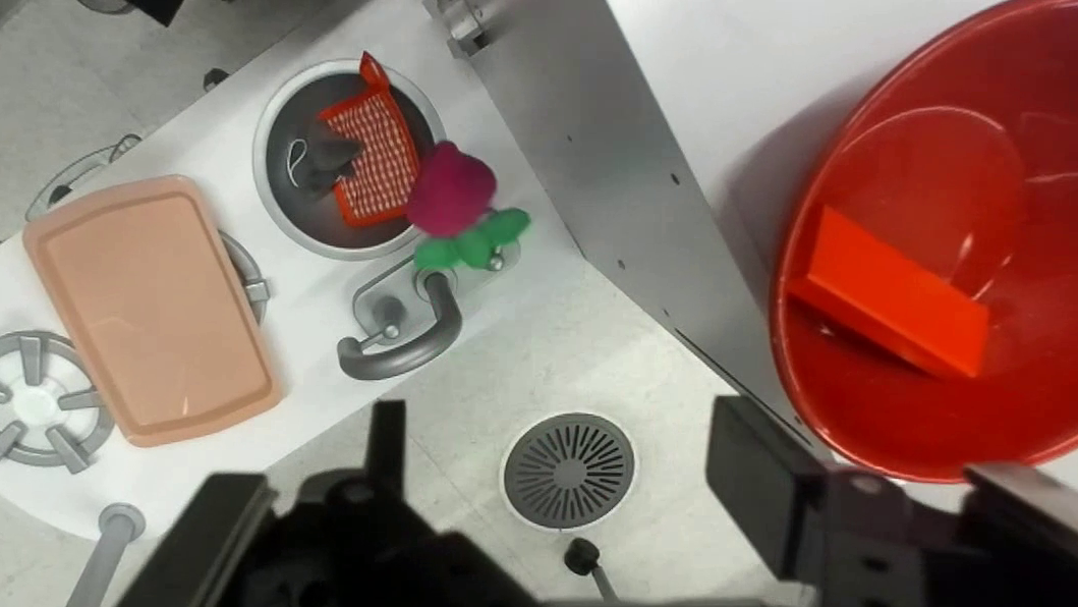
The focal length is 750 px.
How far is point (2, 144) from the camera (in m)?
0.997
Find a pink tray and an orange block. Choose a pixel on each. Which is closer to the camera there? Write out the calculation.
Pink tray: pixel (163, 311), depth ~ 63.6 cm
Orange block: pixel (896, 299), depth ~ 25.8 cm
Compare the depths: 25.8 < 63.6
Closer to the camera: orange block
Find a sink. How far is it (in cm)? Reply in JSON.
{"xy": [264, 162], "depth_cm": 62.3}
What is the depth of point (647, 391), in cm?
120.9
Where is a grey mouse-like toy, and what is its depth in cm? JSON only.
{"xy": [321, 157], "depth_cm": 64.5}
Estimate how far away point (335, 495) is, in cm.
12.0
